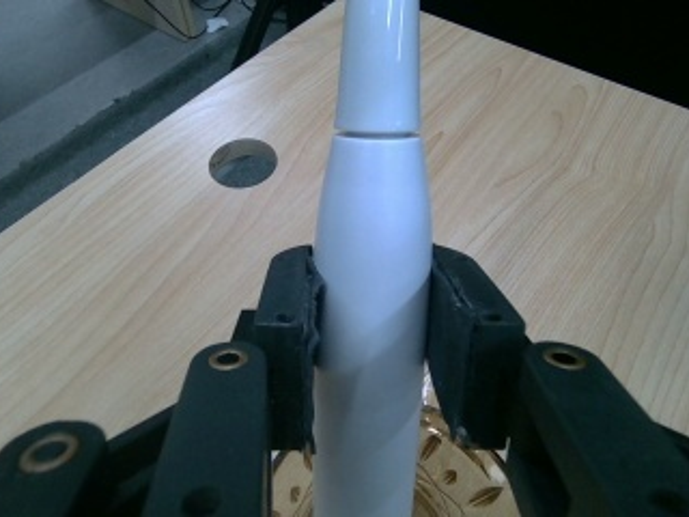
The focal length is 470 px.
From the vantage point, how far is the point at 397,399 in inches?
3.74

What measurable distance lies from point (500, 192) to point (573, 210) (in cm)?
4.7

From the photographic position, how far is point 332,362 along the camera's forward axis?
0.10 meters

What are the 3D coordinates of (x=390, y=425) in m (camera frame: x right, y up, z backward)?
(0.009, -0.034, -0.096)

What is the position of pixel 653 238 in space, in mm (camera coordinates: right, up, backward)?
(192, 13, -299)

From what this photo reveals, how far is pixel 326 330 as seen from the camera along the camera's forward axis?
9.5 centimetres

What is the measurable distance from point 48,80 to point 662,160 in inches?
60.71

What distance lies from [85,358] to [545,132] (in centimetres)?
34.2

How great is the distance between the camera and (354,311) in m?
0.09

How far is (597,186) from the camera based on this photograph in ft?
1.06

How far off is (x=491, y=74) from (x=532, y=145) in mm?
85

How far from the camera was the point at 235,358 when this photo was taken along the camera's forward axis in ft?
0.24

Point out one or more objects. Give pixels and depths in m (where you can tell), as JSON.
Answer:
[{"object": "mug", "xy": [451, 485]}, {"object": "toothbrush", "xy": [371, 291], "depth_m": 0.090}]

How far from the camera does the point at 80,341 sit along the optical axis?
256 millimetres

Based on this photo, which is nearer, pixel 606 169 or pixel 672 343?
pixel 672 343

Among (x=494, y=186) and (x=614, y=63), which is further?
(x=614, y=63)

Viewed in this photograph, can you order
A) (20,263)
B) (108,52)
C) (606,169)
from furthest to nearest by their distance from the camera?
(108,52) → (606,169) → (20,263)

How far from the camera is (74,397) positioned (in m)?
0.24
